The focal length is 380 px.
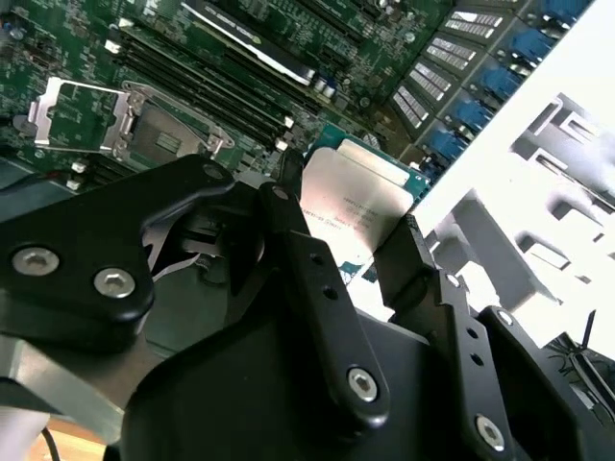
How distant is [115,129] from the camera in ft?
1.06

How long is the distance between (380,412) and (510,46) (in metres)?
0.20

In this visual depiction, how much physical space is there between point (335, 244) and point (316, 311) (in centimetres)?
8.1

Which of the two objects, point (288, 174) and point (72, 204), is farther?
point (288, 174)

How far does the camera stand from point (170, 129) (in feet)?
1.09

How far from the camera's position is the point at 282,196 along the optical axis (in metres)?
0.12

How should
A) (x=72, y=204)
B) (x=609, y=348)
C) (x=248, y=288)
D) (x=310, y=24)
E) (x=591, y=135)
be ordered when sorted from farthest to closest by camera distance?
(x=609, y=348)
(x=591, y=135)
(x=310, y=24)
(x=248, y=288)
(x=72, y=204)

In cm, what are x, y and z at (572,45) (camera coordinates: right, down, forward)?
(11.3, -7.8, 15.9)

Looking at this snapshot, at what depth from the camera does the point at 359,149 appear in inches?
5.44

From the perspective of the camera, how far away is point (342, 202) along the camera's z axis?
0.473 ft

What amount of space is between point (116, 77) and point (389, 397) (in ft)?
1.10

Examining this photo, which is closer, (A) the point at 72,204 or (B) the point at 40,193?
(A) the point at 72,204

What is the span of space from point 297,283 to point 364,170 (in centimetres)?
7.0

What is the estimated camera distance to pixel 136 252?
7.4cm

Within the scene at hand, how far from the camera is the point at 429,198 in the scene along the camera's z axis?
0.20 meters

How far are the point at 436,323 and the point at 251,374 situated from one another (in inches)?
2.21

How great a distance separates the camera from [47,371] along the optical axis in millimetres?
60

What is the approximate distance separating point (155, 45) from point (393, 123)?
0.19 m

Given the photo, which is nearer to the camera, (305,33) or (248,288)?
(248,288)

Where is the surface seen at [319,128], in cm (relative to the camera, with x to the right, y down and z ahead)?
(1.1, -8.7, 33.1)

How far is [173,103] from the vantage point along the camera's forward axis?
32.0 cm

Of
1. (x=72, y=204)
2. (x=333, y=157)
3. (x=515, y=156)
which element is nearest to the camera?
(x=72, y=204)

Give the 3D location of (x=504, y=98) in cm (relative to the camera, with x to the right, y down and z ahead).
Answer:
(9.7, -6.4, 18.4)
